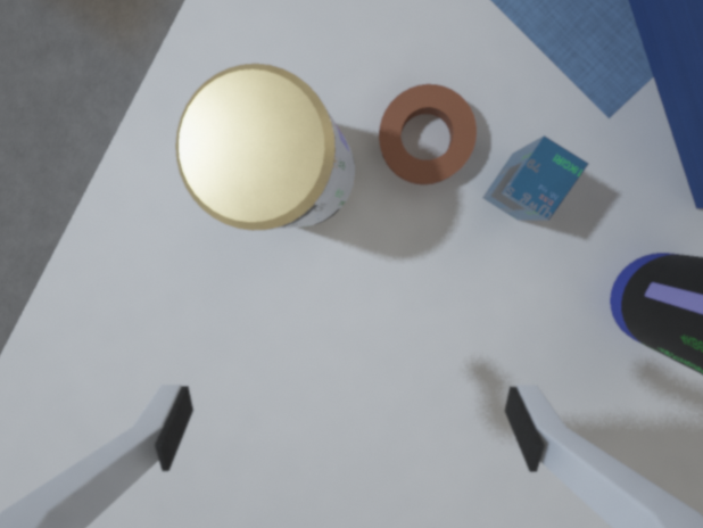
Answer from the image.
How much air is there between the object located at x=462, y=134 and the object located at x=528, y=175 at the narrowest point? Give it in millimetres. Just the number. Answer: 23
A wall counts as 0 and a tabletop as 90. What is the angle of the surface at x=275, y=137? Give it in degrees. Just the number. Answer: 90
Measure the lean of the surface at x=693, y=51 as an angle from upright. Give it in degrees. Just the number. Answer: 0
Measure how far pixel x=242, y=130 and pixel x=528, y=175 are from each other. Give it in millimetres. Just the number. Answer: 143
